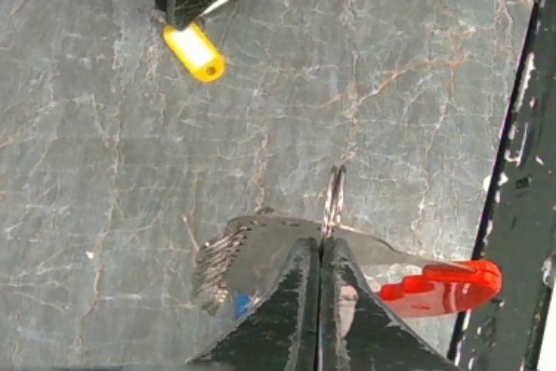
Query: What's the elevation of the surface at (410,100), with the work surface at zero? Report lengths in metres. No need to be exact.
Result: Its height is 0.00 m.
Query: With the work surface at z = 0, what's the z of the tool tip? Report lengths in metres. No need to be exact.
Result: I'd estimate 0.22 m.
